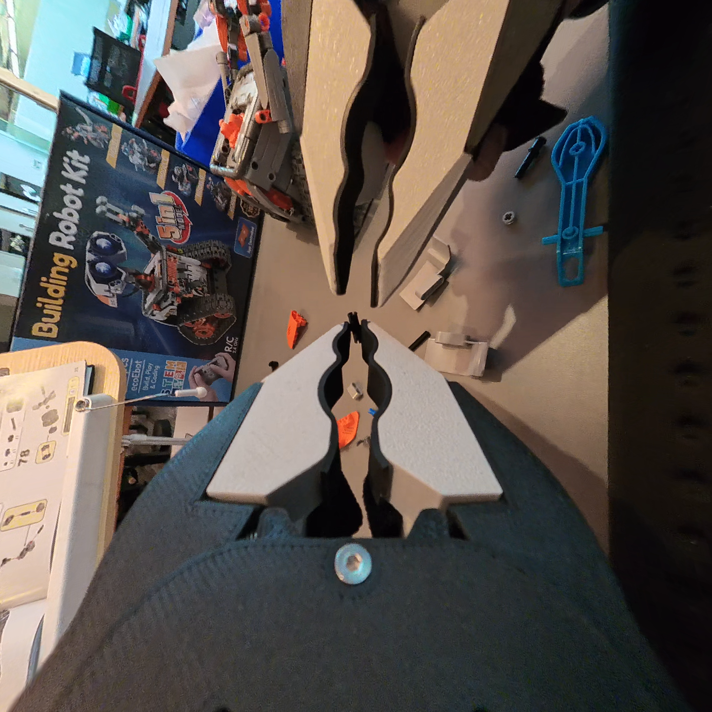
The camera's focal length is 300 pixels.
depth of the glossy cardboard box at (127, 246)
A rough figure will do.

14 inches

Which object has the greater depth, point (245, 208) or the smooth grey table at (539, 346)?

point (245, 208)

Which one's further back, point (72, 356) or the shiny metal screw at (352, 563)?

point (72, 356)

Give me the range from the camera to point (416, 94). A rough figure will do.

4 inches

